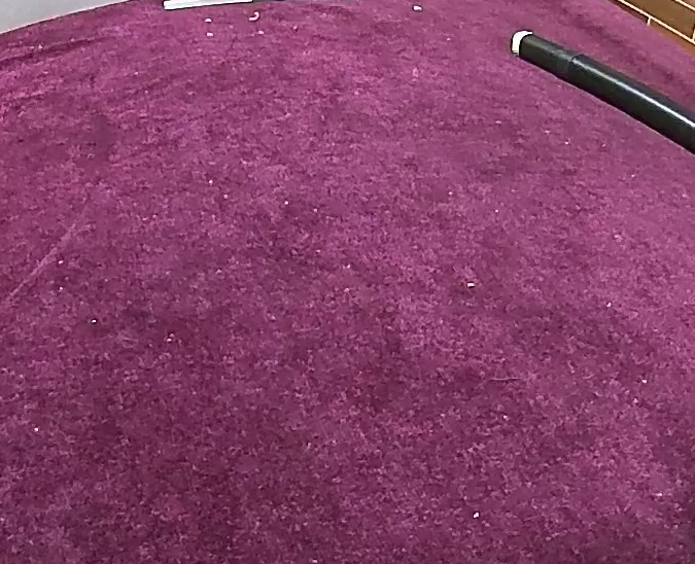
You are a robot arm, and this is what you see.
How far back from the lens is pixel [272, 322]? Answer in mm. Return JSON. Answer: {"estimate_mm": 161}
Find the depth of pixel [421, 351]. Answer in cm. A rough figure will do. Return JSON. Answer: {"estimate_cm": 15}
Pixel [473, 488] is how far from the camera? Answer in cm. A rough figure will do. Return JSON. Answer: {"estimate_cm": 13}
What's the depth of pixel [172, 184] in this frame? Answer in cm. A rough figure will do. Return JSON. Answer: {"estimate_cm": 21}
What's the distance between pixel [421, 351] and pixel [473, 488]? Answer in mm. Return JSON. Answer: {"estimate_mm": 39}
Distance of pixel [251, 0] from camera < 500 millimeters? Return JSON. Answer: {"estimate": true}
